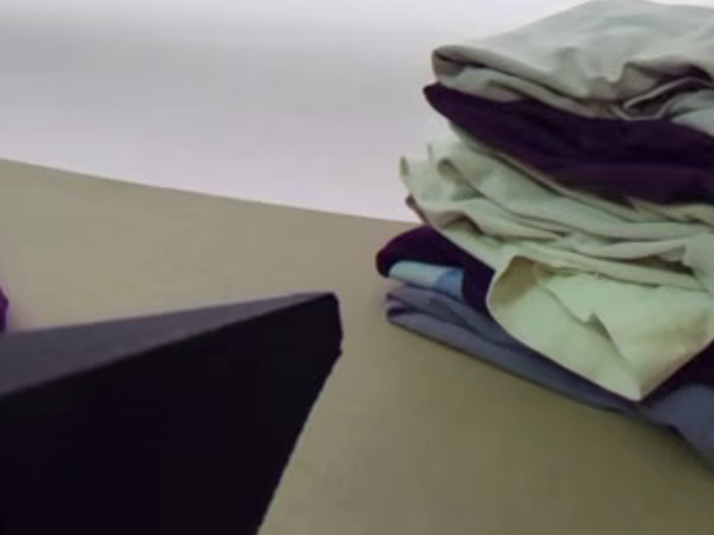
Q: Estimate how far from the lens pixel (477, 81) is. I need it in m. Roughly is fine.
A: About 0.36 metres from the camera.
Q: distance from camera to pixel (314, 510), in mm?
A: About 283 millimetres from the camera.
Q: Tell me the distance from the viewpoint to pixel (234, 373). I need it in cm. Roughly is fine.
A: Approximately 9 centimetres.
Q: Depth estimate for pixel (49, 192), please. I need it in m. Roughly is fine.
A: Approximately 0.60 metres.
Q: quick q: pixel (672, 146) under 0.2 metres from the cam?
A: No.
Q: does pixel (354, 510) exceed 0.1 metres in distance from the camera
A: Yes.
